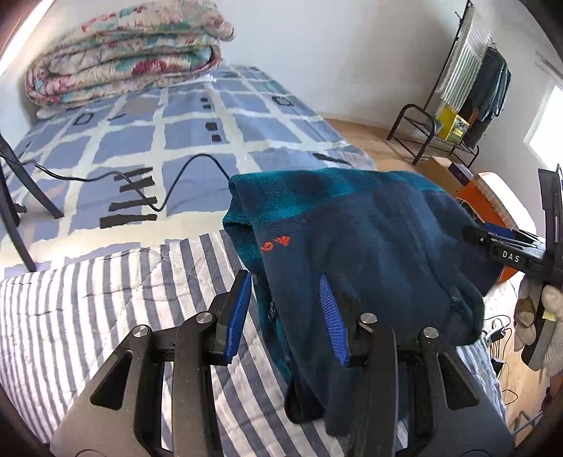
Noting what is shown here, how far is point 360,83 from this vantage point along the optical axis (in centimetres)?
118.2

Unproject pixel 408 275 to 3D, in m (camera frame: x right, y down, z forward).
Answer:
(0.103, 0.042, 0.151)

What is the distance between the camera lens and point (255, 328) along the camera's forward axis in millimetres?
163

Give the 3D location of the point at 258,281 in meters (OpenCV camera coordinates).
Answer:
(-0.019, 0.048, 0.176)

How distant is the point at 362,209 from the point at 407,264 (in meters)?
0.063

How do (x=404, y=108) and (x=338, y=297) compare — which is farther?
(x=404, y=108)

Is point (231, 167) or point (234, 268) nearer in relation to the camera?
point (234, 268)

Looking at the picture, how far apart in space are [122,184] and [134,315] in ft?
0.619

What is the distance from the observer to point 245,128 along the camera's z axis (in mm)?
396

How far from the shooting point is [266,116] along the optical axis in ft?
1.521

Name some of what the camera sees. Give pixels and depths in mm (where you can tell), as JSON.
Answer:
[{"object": "blue checked bedsheet", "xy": [176, 134], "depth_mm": 340}, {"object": "folded floral quilt", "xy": [123, 53]}, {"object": "black cable", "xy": [184, 166]}, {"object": "striped blanket", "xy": [88, 316]}]

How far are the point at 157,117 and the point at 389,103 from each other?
1.660 m

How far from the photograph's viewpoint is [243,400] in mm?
121

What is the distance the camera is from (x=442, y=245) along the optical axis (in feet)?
0.583

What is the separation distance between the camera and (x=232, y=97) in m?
0.516

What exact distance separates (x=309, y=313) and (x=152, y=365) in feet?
0.317

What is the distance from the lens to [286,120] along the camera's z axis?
18.34 inches

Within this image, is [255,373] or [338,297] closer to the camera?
[338,297]
